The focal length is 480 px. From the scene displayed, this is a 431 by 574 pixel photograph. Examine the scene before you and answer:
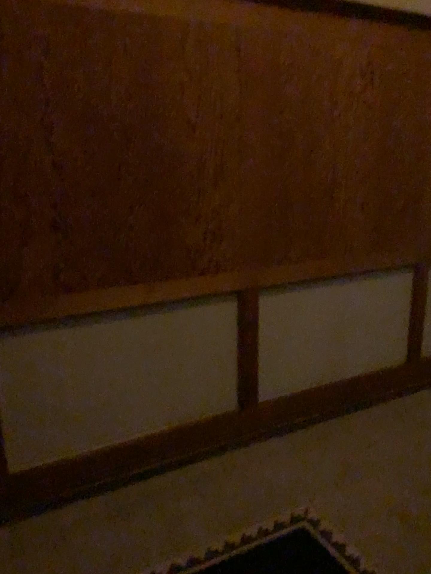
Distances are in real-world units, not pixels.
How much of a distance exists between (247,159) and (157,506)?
1.63 metres

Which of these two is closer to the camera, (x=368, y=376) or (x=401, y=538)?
(x=401, y=538)

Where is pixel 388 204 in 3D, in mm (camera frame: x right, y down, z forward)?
(1001, -442, 2758)

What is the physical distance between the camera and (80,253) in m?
2.01

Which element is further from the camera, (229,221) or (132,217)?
(229,221)

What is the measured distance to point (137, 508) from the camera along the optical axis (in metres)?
2.10

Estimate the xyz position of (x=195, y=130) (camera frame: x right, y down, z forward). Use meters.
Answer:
(-0.09, -0.67, 2.12)

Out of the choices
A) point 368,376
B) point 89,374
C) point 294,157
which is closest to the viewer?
point 89,374

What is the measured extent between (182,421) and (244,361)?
448mm

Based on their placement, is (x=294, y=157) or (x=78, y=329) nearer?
(x=78, y=329)

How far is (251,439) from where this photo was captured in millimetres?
2611

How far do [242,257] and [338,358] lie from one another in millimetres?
983

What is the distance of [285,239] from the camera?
2.48 meters

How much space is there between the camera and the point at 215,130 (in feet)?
7.11

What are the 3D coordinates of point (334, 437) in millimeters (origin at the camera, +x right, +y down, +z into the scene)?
(659, 862, 2633)

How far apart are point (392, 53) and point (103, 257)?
187 centimetres

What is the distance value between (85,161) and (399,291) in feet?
6.76

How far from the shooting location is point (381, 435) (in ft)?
8.65

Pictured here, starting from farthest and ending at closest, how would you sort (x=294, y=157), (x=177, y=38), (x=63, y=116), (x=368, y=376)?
(x=368, y=376) → (x=294, y=157) → (x=177, y=38) → (x=63, y=116)

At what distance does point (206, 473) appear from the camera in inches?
91.8

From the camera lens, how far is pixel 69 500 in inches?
85.3

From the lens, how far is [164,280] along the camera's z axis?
7.27ft

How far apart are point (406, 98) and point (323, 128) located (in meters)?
0.60
